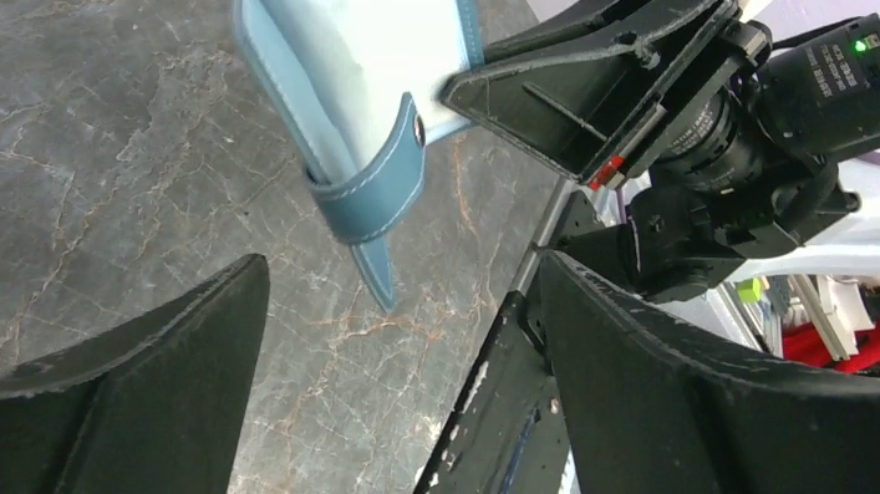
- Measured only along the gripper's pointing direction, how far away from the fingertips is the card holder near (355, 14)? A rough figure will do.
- about 3 in
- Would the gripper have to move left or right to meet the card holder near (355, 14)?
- left
